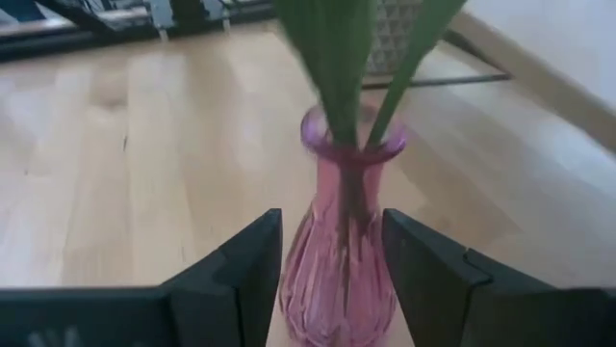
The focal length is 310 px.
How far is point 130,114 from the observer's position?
365 millimetres

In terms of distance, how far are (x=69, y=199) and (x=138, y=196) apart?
0.060 meters

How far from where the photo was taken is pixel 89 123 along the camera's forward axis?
1.155ft

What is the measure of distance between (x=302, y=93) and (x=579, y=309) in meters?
0.373

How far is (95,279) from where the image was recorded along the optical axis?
0.217m

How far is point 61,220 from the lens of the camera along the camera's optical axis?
0.255 m

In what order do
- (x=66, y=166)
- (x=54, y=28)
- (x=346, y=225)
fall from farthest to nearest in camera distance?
(x=54, y=28), (x=66, y=166), (x=346, y=225)

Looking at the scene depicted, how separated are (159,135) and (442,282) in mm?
332

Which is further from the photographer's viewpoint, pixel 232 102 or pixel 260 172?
pixel 232 102

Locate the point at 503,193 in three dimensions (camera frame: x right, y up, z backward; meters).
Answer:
(0.171, -0.019, -0.268)

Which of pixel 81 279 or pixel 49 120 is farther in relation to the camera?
pixel 49 120

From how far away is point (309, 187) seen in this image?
0.277 metres

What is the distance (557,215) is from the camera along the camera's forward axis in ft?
0.820

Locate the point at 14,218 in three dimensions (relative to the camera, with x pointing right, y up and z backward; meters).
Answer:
(-0.244, -0.039, -0.257)

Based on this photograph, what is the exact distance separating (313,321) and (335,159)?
0.103 metres

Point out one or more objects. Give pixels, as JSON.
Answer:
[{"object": "ribbed pink glass vase", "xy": [342, 242]}]

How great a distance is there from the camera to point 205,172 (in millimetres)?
293

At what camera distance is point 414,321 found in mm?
85
